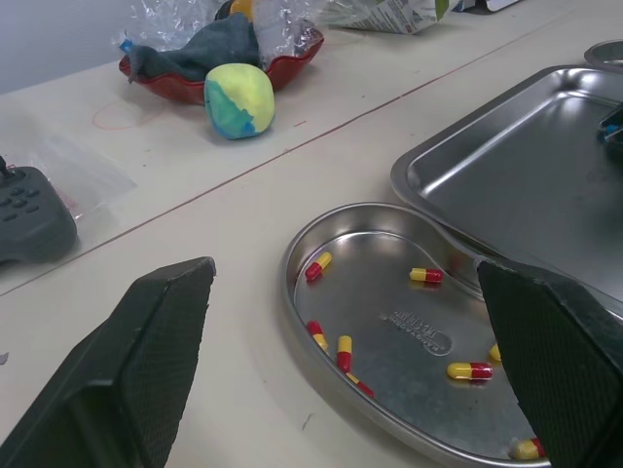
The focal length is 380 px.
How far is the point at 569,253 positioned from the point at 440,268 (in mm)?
84

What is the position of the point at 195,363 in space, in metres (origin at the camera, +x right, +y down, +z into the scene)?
(-0.027, 0.029, 0.088)

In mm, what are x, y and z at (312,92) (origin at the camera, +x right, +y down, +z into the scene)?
(-1, -167, 444)

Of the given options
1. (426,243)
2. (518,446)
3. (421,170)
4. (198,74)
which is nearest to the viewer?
(518,446)

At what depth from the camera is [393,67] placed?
0.479 m

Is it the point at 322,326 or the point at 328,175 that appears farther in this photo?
the point at 328,175

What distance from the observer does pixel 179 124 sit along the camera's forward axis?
41.0 centimetres

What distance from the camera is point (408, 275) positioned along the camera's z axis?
0.238 meters

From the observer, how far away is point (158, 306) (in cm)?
6.9

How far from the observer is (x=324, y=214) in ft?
0.831

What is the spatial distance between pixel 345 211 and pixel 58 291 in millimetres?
197

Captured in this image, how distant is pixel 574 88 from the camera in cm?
39.3

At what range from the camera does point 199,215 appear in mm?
294

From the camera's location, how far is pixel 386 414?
15.8 cm

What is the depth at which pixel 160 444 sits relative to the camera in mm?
69

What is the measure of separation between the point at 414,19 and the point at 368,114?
234mm

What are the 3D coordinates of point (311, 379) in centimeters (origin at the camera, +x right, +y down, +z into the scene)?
(-0.1, 7.2, 19.2)

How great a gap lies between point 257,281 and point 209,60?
266mm

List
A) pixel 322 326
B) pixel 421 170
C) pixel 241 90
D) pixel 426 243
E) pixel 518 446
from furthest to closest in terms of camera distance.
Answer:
pixel 241 90 → pixel 421 170 → pixel 426 243 → pixel 322 326 → pixel 518 446

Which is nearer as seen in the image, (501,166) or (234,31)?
(501,166)

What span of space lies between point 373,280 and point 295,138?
186 millimetres
